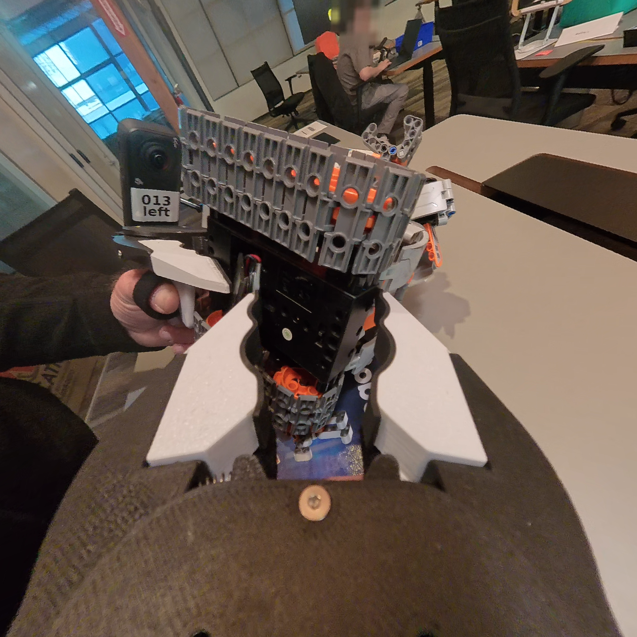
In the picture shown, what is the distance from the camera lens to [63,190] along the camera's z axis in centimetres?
276.1

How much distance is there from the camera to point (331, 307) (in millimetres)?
123

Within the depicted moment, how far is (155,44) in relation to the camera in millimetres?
4470

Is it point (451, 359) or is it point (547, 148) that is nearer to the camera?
point (451, 359)

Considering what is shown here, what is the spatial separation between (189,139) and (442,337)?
0.251 m

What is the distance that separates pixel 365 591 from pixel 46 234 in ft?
5.710

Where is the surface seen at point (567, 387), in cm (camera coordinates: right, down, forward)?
(18.8, 5.2, 20.2)

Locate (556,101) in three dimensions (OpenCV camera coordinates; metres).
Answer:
(1.074, -0.979, 1.207)

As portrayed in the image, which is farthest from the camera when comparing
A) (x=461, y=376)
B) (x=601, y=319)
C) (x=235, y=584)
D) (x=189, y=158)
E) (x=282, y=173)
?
(x=601, y=319)

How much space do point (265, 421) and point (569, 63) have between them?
184.2 centimetres

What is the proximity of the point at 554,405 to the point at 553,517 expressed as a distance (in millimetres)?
197

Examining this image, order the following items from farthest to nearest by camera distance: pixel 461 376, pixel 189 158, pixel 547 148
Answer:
pixel 547 148
pixel 189 158
pixel 461 376

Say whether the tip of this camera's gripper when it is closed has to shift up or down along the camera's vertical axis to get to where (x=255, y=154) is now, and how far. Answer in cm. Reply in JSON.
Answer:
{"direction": "up", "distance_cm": 5.1}

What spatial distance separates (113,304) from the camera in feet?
0.778

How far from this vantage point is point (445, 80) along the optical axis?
3.696m

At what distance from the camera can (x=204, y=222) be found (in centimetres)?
72.5

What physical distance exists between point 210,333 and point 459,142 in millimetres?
607

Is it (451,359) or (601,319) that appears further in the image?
(601,319)

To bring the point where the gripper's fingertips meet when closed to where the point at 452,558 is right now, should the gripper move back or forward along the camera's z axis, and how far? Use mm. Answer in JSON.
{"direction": "back", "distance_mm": 109}

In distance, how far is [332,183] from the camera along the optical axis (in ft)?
0.316

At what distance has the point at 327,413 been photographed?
17.2 cm

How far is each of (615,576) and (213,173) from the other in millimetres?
292

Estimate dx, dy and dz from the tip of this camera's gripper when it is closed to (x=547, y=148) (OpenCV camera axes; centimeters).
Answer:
(34.0, -23.7, 24.4)

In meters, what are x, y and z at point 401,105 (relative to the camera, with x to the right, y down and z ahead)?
(0.814, -2.097, 2.629)

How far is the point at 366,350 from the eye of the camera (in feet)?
0.559

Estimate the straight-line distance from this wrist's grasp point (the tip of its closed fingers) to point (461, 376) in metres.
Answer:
0.089

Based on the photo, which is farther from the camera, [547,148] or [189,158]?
[547,148]
